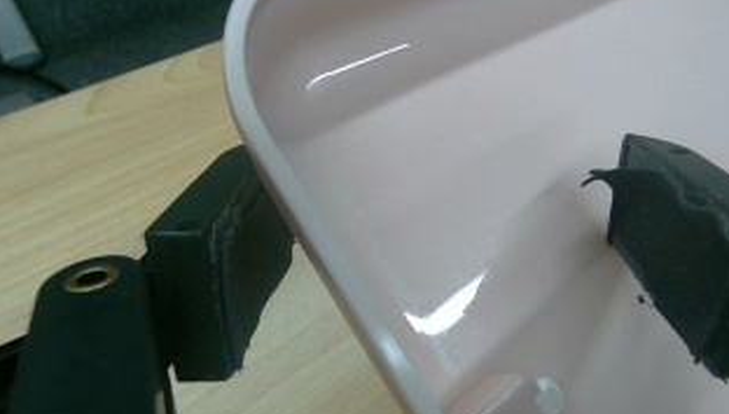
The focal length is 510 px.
What depth would a depth sensor at the camera report for the point at (199, 99) (meters)? Roughly is fine. Digits only.
0.28
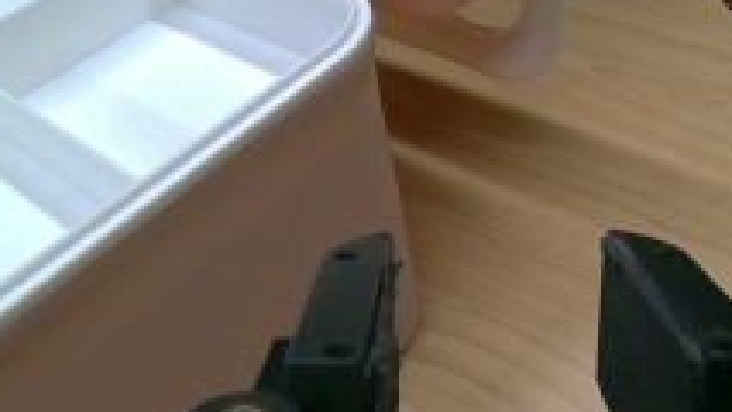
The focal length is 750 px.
What depth would a depth sensor at the camera report for the point at (187, 279) (meters)? Roughly is fine. Digits only.
0.17
